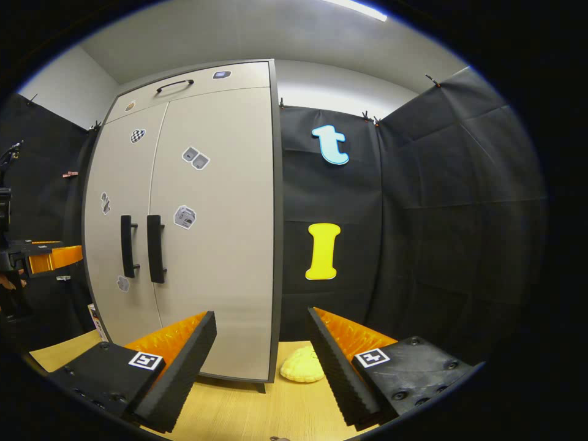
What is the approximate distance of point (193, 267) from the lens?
1.059 ft

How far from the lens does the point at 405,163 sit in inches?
33.97

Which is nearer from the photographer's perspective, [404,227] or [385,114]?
[404,227]

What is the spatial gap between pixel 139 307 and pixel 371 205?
1093 millimetres

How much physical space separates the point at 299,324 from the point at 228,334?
0.726 metres

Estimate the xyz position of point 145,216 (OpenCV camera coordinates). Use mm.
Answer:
(-298, -12, 314)

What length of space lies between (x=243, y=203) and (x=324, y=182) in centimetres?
70.8

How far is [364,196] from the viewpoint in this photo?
39.43 inches

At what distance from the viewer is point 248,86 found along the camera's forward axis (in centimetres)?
34.5

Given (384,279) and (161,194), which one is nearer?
(161,194)

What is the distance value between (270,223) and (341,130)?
0.953 metres

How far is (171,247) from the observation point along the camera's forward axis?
1.047 feet

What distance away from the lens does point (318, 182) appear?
96.7 centimetres

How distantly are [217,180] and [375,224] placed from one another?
899mm

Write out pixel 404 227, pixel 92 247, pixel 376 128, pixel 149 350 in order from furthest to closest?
1. pixel 376 128
2. pixel 404 227
3. pixel 92 247
4. pixel 149 350

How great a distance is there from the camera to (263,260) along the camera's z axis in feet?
1.103

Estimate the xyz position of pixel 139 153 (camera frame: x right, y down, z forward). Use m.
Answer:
(-0.335, -0.180, 0.314)

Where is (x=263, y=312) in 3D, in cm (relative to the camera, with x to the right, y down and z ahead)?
(-5.2, 19.9, 33.5)

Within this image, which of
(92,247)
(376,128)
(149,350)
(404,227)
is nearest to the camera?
(149,350)

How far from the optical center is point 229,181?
0.333 metres

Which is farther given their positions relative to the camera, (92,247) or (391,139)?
(391,139)

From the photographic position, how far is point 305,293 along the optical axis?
937 mm

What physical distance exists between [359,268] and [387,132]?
2.939 feet
